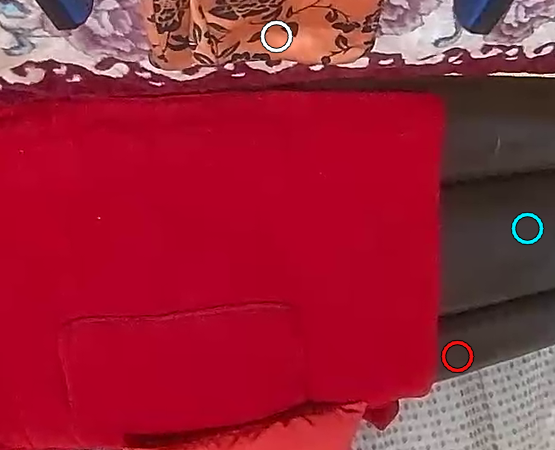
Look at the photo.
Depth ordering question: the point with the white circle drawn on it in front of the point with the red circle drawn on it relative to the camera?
Yes.
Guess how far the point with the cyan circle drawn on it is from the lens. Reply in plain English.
The point with the cyan circle drawn on it lies at roughly 35.3 inches from the camera.
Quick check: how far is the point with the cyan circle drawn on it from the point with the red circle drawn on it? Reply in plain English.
The straight-line distance between the point with the cyan circle drawn on it and the point with the red circle drawn on it is 10.6 inches.
